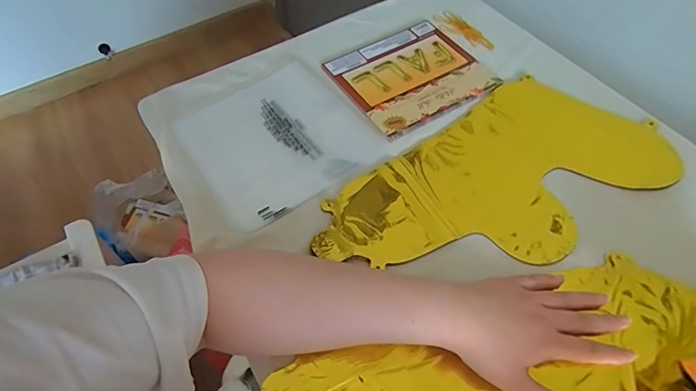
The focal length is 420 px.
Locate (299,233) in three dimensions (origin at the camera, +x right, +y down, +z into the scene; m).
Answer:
(-0.055, 0.041, 0.460)

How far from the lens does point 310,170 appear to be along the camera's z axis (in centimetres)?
50.7

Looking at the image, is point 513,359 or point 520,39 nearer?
point 513,359

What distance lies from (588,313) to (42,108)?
1.743 metres

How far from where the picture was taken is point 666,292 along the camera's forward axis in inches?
17.83

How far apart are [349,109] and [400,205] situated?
5.97 inches

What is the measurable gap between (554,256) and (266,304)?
305 millimetres

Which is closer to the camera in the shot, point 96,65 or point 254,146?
point 254,146

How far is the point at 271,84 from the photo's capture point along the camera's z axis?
1.887ft

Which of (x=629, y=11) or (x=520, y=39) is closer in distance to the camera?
(x=520, y=39)

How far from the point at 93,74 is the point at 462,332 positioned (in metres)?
1.673

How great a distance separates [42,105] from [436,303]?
1683 millimetres

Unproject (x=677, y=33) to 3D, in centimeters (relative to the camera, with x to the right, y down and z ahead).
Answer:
(51.0, -25.5, 72.1)

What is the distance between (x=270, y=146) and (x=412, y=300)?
25.9 centimetres

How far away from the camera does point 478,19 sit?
70.0cm

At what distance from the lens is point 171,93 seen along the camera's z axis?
1.828 feet

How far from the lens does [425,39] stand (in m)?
0.639

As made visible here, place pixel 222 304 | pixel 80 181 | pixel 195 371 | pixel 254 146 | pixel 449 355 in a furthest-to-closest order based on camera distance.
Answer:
pixel 80 181 > pixel 195 371 > pixel 254 146 > pixel 449 355 > pixel 222 304

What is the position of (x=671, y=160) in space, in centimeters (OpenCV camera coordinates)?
(35.5, -4.0, 51.6)

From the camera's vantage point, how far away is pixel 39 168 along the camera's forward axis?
1390mm

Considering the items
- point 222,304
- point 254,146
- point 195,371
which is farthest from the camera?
point 195,371

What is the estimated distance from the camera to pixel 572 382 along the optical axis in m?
0.410

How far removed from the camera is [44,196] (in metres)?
1.379
